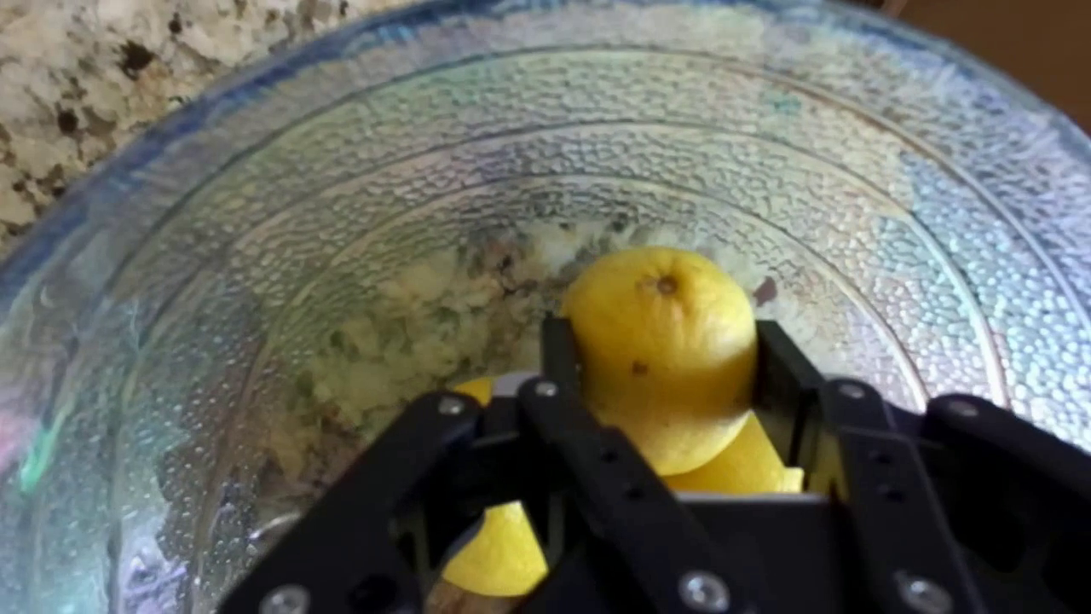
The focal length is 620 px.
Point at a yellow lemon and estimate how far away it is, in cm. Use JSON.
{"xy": [657, 308], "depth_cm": 14.9}
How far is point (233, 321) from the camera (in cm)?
16.3
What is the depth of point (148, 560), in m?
0.170
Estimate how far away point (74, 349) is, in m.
0.121
